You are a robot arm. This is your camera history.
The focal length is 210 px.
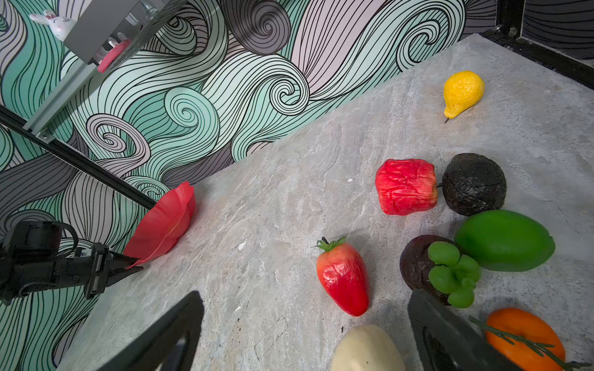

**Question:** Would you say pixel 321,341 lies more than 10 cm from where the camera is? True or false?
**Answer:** True.

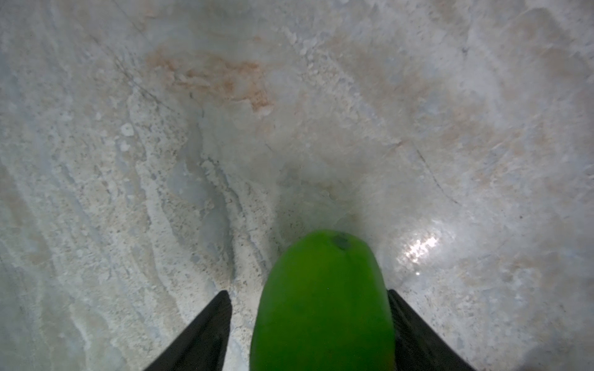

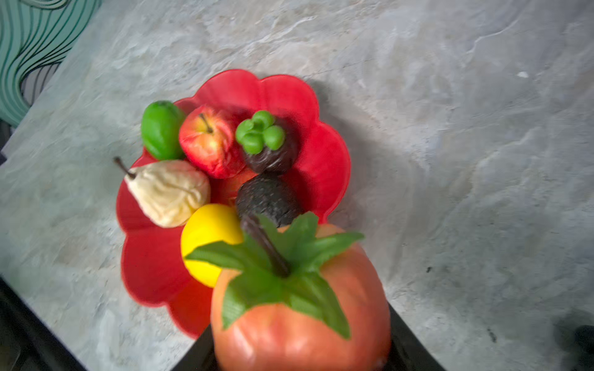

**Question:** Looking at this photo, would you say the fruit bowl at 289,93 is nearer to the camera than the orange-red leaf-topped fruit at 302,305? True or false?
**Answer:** False.

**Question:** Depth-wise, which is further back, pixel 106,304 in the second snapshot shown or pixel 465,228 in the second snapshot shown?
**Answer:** Pixel 106,304 in the second snapshot shown.

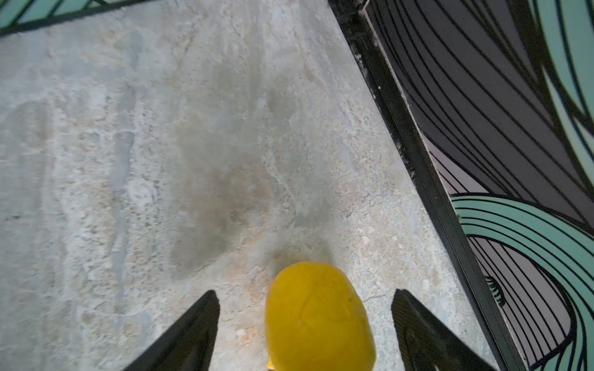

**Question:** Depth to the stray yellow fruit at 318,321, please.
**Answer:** Roughly 8.2 cm.

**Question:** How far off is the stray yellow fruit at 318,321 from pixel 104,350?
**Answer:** Roughly 11.0 cm.

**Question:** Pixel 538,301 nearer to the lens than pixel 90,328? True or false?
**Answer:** False.

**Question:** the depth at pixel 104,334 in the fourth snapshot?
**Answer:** Roughly 10.4 cm.

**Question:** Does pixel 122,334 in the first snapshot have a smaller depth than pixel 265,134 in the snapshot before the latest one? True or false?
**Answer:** False.

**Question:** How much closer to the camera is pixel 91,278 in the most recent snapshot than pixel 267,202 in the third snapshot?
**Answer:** 7.7 cm.

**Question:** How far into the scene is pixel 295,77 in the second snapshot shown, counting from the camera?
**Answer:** Roughly 8.8 cm.

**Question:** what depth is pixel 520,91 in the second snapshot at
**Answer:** Roughly 8.2 cm.

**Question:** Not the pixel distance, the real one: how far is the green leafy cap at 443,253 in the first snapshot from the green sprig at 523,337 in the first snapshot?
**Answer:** Roughly 6.7 cm.

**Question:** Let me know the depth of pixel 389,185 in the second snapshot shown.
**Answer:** Roughly 9.2 cm.

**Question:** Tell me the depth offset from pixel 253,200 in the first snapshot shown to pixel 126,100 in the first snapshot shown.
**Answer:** Roughly 8.8 cm.

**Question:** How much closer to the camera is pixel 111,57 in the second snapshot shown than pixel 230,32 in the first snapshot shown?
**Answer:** 37.9 cm.

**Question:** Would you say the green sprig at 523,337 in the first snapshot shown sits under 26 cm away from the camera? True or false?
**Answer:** True.

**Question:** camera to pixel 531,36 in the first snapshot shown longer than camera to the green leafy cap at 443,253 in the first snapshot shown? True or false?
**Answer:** True.

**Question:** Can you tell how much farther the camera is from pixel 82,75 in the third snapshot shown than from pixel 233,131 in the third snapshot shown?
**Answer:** Roughly 20.5 cm.

